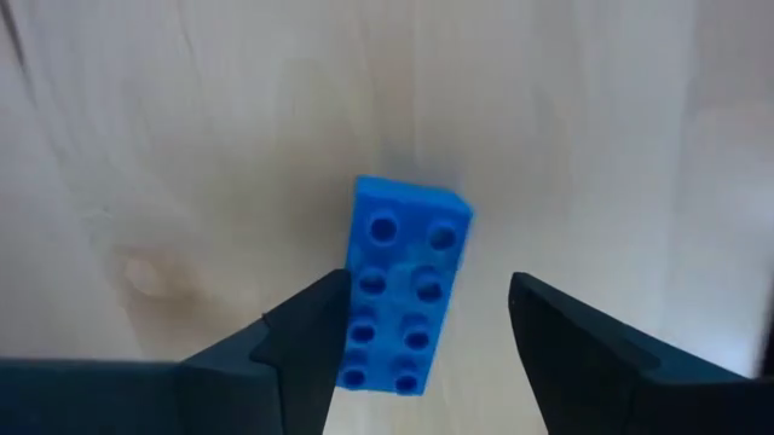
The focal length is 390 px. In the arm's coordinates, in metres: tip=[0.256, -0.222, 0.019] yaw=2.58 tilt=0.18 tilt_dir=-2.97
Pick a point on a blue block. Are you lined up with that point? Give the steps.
Blue block: at (409, 218)
Going straight down, the gripper lands at: (426, 289)
Offset right in the image ≈ -0.006 m
Offset up in the image ≈ 0.021 m
Image right, in the arm's axes = (cos(yaw), sin(yaw)) = (cos(2.58), sin(2.58)) = (-0.846, 0.533)
Image up, in the arm's axes = (-sin(yaw), cos(yaw)) = (-0.533, -0.846)
Move = offset right · image right + offset up · image up = -0.006 · (-0.846, 0.533) + 0.021 · (-0.533, -0.846) = (-0.006, -0.021) m
Goal = tip + move = (0.256, -0.222) + (-0.006, -0.021) = (0.250, -0.243) m
Distance to move = √((-0.006)² + (-0.021)²) = 0.022 m
Lined up (within 0.02 m)? 0.022 ≥ 0.02, so no
